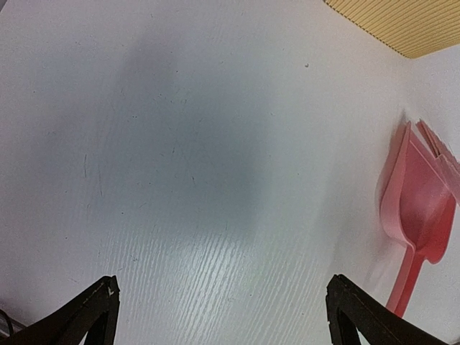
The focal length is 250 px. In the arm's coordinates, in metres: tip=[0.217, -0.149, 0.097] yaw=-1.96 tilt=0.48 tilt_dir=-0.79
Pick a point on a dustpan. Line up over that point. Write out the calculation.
Dustpan: pixel (417, 208)
Spot straight below the gripper: (198, 235)
Offset right in the picture ≈ 0.252 m
Offset up in the picture ≈ 0.005 m
Picture right, in the arm's axes = (cos(yaw), sin(yaw)) = (cos(-1.96), sin(-1.96)) = (-0.379, -0.925)
Picture up, in the arm's axes = (-sin(yaw), cos(yaw)) = (0.925, -0.379)
Move = offset right × picture right + offset up × picture up = 0.252 × (-0.379, -0.925) + 0.005 × (0.925, -0.379) = (-0.091, -0.235) m
New position = tip + move = (0.217, -0.149) + (-0.091, -0.235) = (0.126, -0.384) m
Length of the move = √((-0.091)² + (-0.235)²) = 0.252 m
Lined up before moving (within 0.02 m)? 0.252 ≥ 0.02, so no
